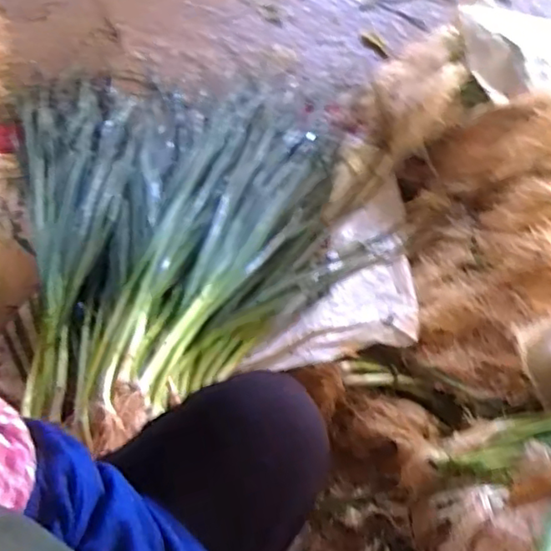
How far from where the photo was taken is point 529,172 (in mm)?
906

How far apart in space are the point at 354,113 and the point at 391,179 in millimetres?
172

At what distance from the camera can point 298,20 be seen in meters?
1.394

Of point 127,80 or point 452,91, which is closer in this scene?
point 452,91

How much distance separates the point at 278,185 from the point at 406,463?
50.2 centimetres

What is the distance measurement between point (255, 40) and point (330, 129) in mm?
327

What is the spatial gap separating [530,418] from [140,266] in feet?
1.813

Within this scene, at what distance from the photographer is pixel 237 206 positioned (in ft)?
3.187

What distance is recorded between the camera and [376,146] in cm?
115.9

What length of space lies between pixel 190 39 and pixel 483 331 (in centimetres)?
93.7

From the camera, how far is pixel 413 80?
1064 millimetres

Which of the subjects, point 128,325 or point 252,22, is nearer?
point 128,325

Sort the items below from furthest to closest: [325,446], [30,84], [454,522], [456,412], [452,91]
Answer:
[30,84]
[452,91]
[456,412]
[454,522]
[325,446]

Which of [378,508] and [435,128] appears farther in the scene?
[435,128]

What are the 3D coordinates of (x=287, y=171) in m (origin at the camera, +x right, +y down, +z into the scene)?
(0.021, -0.183, 1.070)

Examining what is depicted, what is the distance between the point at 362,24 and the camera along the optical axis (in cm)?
138.4

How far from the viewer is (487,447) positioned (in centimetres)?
72.9

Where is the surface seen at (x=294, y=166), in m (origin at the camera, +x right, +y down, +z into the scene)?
(0.033, -0.194, 1.083)

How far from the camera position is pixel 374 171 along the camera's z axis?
1108 mm

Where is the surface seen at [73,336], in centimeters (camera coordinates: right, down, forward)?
(-28.3, 8.6, 86.0)

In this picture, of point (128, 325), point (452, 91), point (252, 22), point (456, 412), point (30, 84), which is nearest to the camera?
point (128, 325)

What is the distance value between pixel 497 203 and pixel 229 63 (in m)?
0.670

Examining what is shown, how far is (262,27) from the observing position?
1387 millimetres
